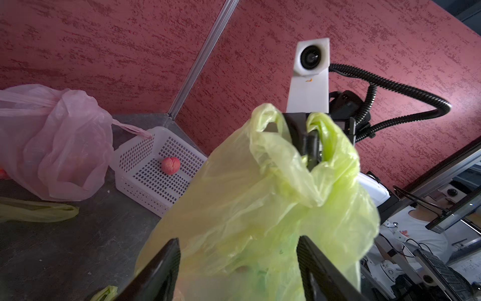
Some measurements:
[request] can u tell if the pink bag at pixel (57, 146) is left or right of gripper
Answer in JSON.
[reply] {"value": "left"}
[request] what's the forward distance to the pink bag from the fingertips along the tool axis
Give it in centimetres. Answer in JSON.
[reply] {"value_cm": 22.5}
